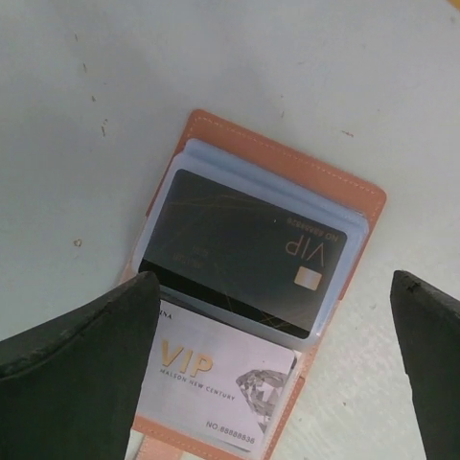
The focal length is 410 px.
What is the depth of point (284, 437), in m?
0.212
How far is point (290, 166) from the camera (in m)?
0.200
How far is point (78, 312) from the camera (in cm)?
10.4
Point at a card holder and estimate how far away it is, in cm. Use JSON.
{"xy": [332, 182], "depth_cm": 20.0}
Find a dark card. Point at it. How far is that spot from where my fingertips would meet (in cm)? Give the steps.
Where the fingertips would meet: at (274, 280), depth ≈ 14.9 cm
Dark card: at (239, 253), depth ≈ 19.2 cm
Ahead = object depth - fingertip depth = 19.2 - 14.9 = 4.3 cm
Right of the fingertips ≈ -1.7 cm
Down from the fingertips ≈ -0.8 cm
Total distance = √(ahead² + right² + down²) = √(4.3² + (-1.7)² + (-0.8)²) = 4.7 cm
